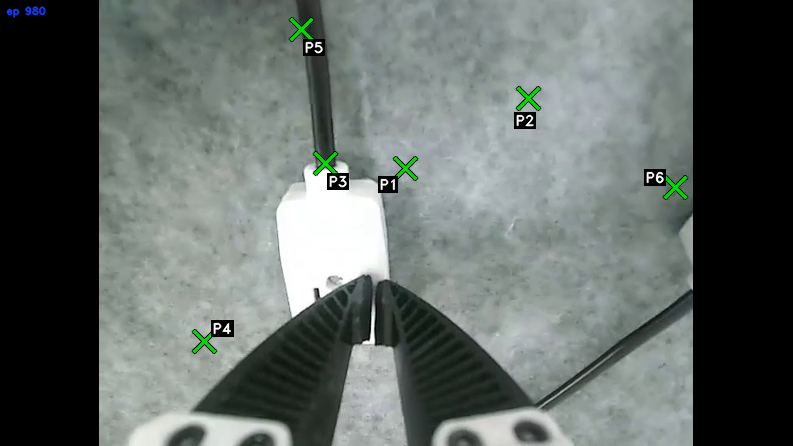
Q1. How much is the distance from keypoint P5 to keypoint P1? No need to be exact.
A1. 2in.

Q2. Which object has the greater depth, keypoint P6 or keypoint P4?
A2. Keypoint P4.

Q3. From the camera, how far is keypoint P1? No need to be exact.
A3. 5in.

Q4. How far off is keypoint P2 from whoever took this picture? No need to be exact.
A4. 4in.

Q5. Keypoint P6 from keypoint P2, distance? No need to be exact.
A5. 2in.

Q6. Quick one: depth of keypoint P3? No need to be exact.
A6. 4in.

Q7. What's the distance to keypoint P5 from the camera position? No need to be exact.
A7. 4in.

